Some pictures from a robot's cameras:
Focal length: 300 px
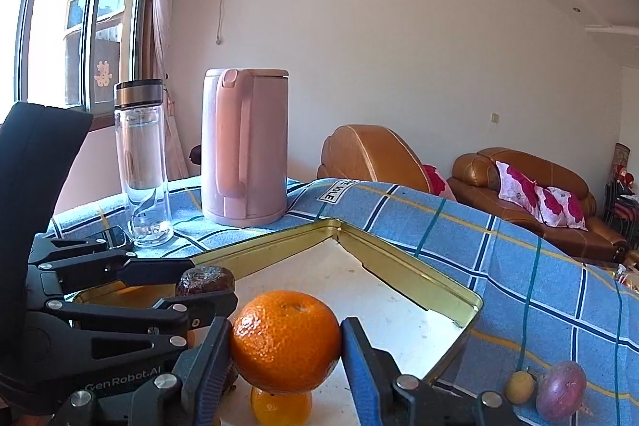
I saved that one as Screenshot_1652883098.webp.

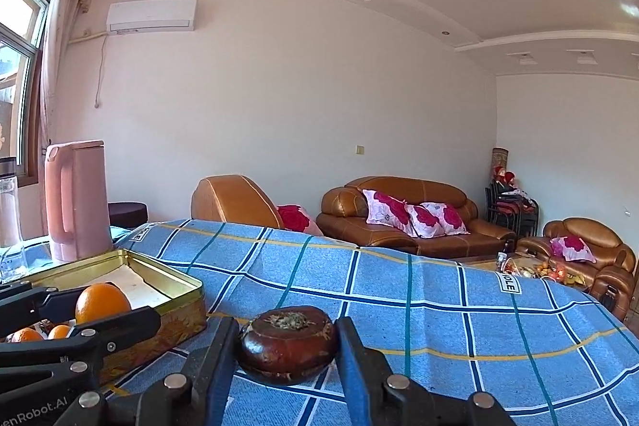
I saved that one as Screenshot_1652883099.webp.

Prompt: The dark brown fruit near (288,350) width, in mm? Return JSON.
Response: {"result_mm": 37}

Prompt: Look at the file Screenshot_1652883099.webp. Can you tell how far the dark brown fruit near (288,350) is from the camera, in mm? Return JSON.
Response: {"result_mm": 97}

